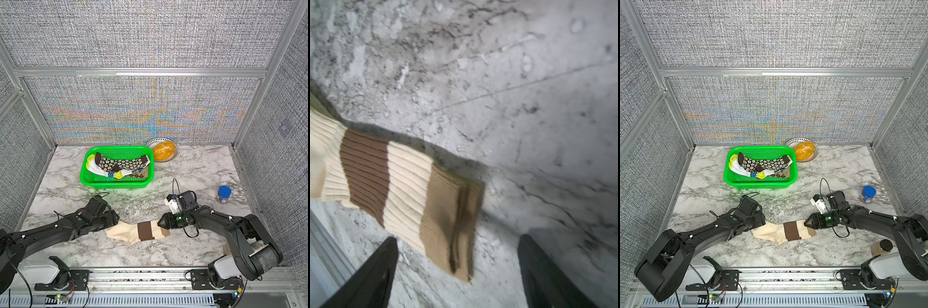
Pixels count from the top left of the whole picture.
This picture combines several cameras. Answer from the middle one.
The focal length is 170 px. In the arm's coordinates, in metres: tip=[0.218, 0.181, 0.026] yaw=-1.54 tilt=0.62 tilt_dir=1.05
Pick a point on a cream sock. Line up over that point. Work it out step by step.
Cream sock: at (405, 174)
Spot straight below the gripper: (472, 232)
Gap right in the image ≈ -0.053 m
Gap up in the image ≈ 0.029 m
Image right, in the arm's axes = (cos(yaw), sin(yaw)) = (cos(-1.54), sin(-1.54)) = (0.031, -1.000)
Image up, in the arm's axes = (-sin(yaw), cos(yaw)) = (1.000, 0.031)
Move = gap right × image right + gap up × image up = -0.053 × (0.031, -1.000) + 0.029 × (1.000, 0.031) = (0.027, 0.054) m
Goal = tip + move = (0.218, 0.181) + (0.027, 0.054) = (0.245, 0.235) m
Length of the move = √(0.027² + 0.054²) = 0.060 m
Lined up before moving (within 0.02 m)? 0.060 ≥ 0.02, so no
